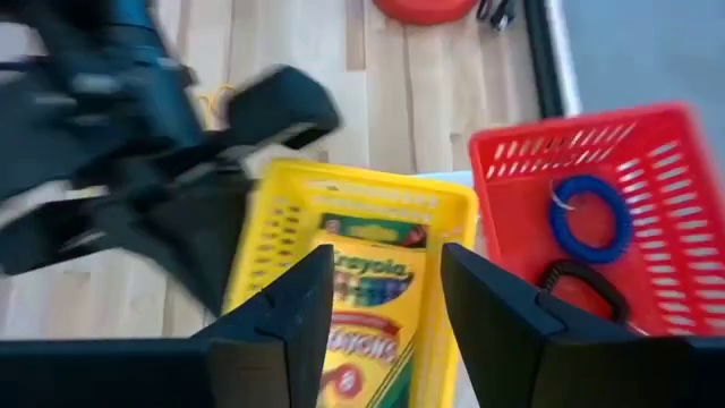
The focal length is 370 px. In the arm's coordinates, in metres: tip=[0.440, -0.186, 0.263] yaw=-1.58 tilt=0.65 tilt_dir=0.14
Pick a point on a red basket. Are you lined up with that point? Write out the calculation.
Red basket: at (632, 146)
Where the gripper would land if it went straight down: (401, 288)
Error right in the picture ~ 0.139 m
Error up in the picture ~ 0.079 m
Picture right, in the arm's axes = (cos(yaw), sin(yaw)) = (cos(-1.58), sin(-1.58)) = (-0.009, -1.000)
Picture up, in the arm's axes = (-sin(yaw), cos(yaw)) = (1.000, -0.009)
Move = error right * picture right + error up * picture up = 0.139 * (-0.009, -1.000) + 0.079 * (1.000, -0.009) = (0.078, -0.140) m
New position = tip + move = (0.440, -0.186) + (0.078, -0.140) = (0.518, -0.326) m
Distance to move = sqrt(0.078**2 + (-0.140)**2) = 0.160 m
Lined up (within 0.02 m)? 0.160 >= 0.02, so no
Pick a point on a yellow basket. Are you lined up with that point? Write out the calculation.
Yellow basket: at (308, 188)
Where the gripper would land if it went straight down: (401, 288)
Error right in the picture ~ -0.052 m
Error up in the picture ~ 0.057 m
Picture right, in the arm's axes = (cos(yaw), sin(yaw)) = (cos(-1.58), sin(-1.58)) = (-0.009, -1.000)
Picture up, in the arm's axes = (-sin(yaw), cos(yaw)) = (1.000, -0.009)
Move = error right * picture right + error up * picture up = -0.052 * (-0.009, -1.000) + 0.057 * (1.000, -0.009) = (0.057, 0.051) m
New position = tip + move = (0.440, -0.186) + (0.057, 0.051) = (0.497, -0.135) m
Distance to move = sqrt(0.057**2 + 0.051**2) = 0.076 m
Lined up (within 0.02 m)? 0.076 >= 0.02, so no
